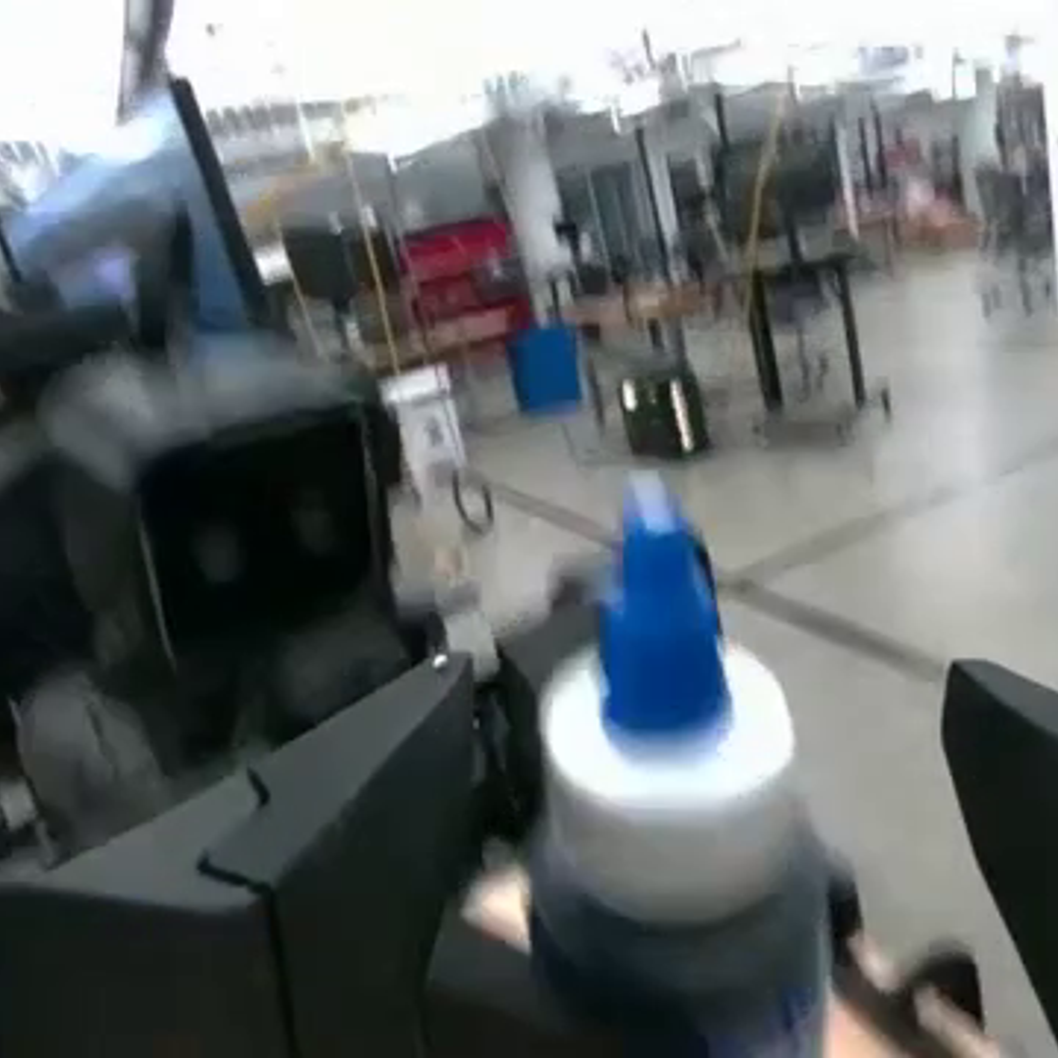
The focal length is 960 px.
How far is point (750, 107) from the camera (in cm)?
565.2
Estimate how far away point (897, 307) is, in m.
6.531
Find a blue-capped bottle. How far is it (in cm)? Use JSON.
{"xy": [677, 865], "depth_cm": 10.4}
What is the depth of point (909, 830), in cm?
214.4
